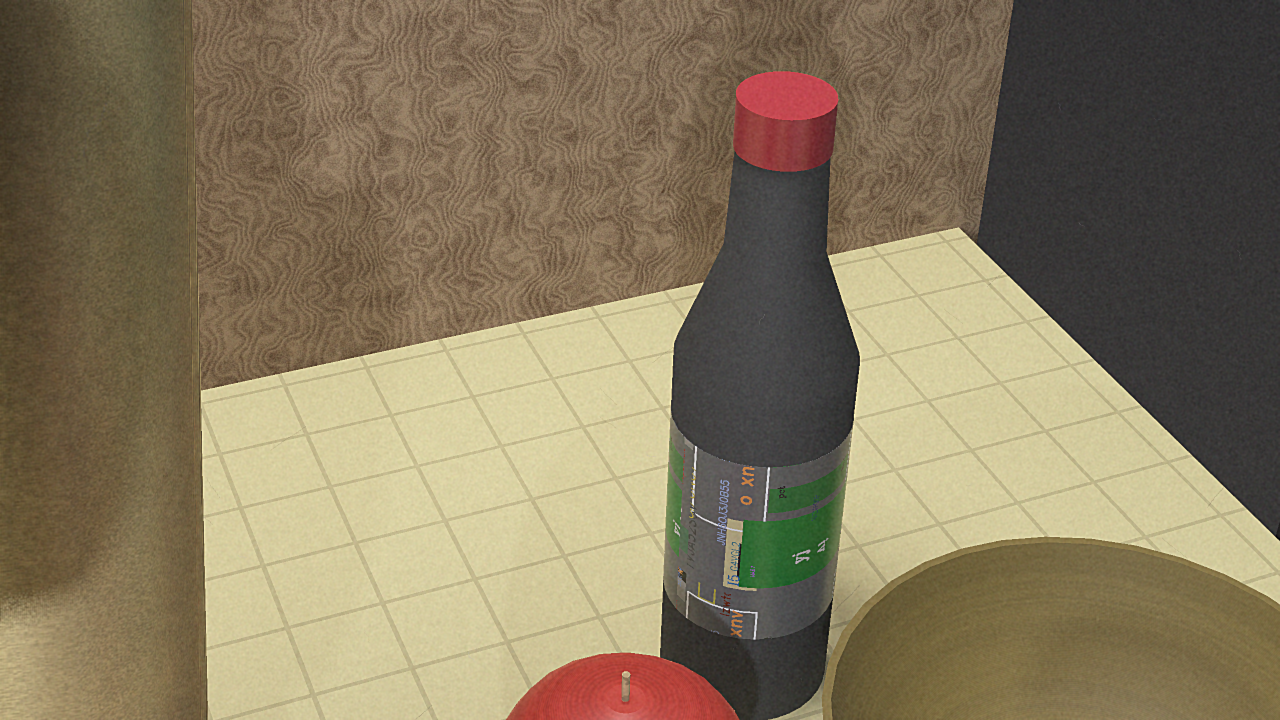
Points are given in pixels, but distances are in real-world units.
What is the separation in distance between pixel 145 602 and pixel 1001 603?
1.251 feet

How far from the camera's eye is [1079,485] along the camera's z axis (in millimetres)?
787

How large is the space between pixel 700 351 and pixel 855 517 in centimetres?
19.0

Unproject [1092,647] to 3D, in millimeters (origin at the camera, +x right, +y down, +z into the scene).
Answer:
(160, 102, 682)

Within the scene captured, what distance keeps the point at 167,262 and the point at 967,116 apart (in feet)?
2.001

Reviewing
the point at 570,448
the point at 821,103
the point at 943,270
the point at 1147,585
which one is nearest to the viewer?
the point at 821,103

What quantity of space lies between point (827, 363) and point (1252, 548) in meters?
0.254

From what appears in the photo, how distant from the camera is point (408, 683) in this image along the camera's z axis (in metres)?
0.687

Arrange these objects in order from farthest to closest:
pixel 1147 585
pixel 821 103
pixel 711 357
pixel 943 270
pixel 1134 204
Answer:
pixel 1134 204, pixel 943 270, pixel 1147 585, pixel 711 357, pixel 821 103

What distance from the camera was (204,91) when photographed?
746 mm

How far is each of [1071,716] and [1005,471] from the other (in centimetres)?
14.2

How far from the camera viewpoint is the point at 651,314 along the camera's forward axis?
0.878 meters

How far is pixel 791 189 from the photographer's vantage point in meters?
0.567

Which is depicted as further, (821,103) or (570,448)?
(570,448)

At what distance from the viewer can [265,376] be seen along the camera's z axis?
832 mm

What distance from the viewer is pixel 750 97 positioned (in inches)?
22.18

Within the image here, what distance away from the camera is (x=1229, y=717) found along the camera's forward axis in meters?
0.660

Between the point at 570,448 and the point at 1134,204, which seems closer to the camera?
the point at 570,448

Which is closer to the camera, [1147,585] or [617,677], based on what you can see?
[617,677]

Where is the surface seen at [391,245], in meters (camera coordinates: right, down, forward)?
(-0.106, -0.049, 0.820)

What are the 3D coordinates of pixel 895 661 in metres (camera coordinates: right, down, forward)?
(0.087, 0.103, 0.659)

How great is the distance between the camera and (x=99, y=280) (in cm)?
34.2

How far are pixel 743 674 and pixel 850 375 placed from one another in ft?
0.398
